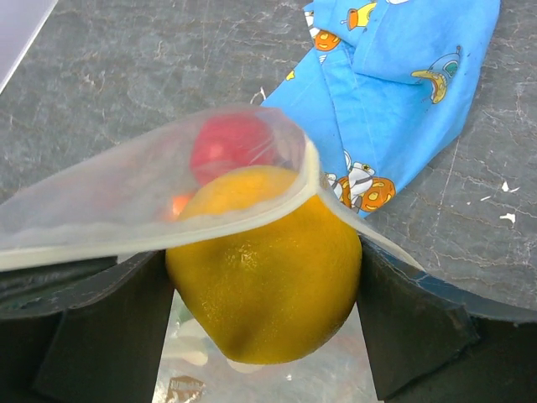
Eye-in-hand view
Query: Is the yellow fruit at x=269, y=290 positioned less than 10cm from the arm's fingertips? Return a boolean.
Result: true
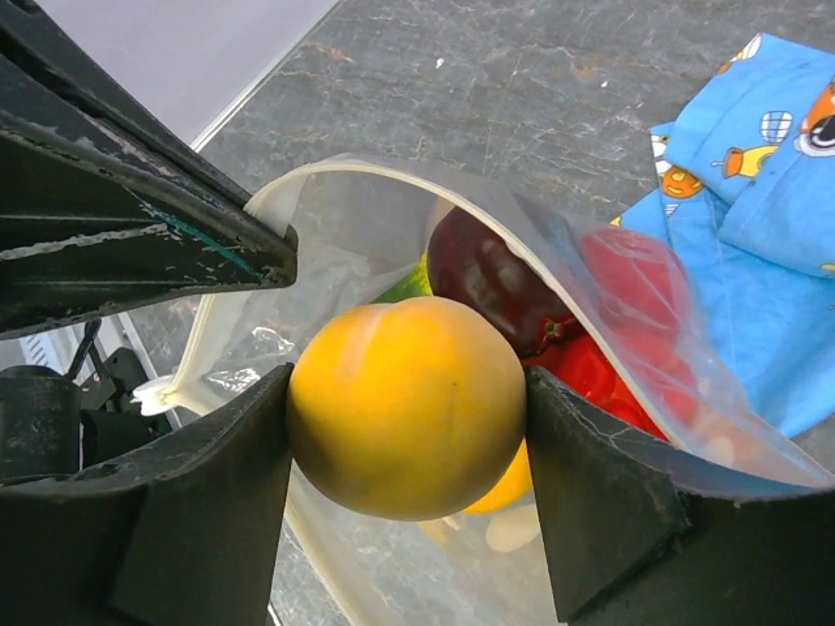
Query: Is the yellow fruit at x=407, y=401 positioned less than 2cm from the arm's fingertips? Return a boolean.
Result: false
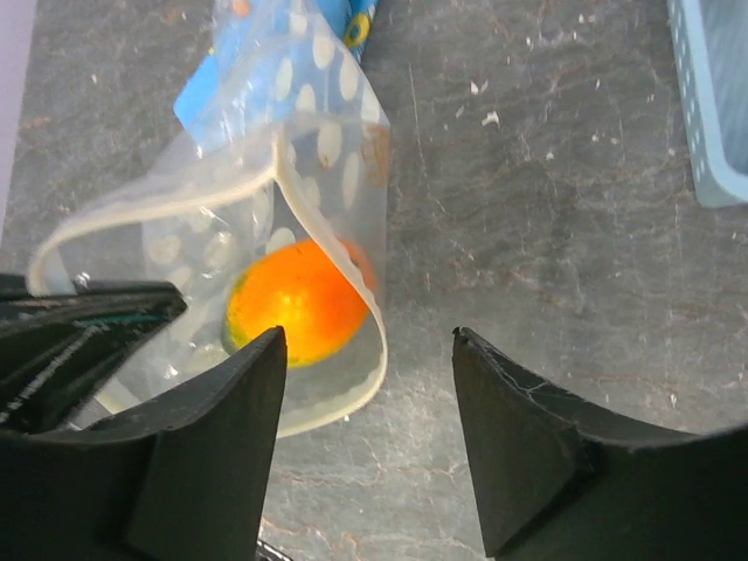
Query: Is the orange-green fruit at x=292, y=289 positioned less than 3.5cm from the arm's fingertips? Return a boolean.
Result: false
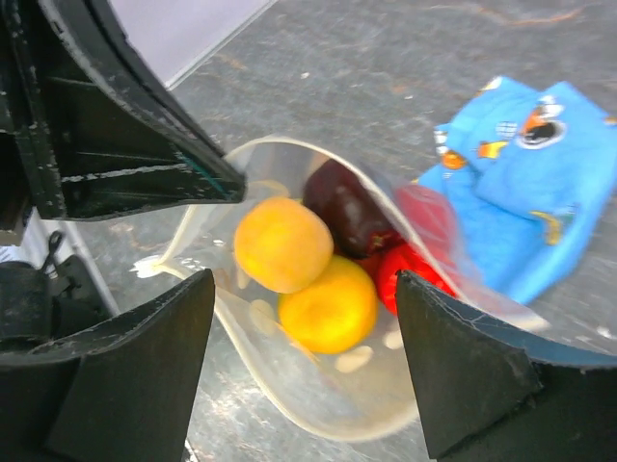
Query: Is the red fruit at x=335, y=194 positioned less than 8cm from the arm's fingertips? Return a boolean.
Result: false
